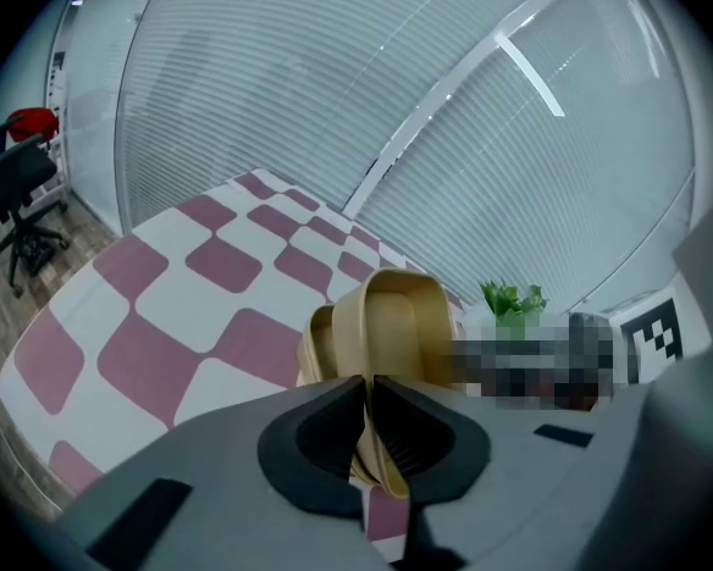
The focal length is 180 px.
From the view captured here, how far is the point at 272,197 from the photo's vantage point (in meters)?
0.34

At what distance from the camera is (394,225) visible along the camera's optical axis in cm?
50.9

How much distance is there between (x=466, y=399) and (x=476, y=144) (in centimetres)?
54.1

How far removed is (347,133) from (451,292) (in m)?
0.55

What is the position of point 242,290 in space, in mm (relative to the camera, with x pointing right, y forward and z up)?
(-130, 192, -6)

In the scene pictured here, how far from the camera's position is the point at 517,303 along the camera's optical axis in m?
0.36

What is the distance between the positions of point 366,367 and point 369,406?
2.8cm

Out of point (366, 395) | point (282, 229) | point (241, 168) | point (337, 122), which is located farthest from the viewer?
point (241, 168)

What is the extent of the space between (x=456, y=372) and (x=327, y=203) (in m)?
0.47

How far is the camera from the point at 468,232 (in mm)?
486

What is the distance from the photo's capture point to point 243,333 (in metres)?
0.17

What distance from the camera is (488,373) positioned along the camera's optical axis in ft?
0.37

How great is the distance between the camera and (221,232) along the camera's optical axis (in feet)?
0.72

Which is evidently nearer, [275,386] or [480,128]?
[275,386]

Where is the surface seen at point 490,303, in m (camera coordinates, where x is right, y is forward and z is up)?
(0.326, 0.386, -0.044)

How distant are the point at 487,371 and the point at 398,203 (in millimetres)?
459

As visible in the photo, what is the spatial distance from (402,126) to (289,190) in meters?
0.30

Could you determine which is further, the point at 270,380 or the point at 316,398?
the point at 270,380

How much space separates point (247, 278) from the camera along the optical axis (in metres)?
0.20

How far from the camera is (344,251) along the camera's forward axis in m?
0.36

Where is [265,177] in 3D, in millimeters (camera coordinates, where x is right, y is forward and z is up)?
(-214, 373, 251)

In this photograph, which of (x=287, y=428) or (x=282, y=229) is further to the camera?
(x=282, y=229)

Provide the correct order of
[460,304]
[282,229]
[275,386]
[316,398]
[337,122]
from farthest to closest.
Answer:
[460,304], [337,122], [282,229], [275,386], [316,398]
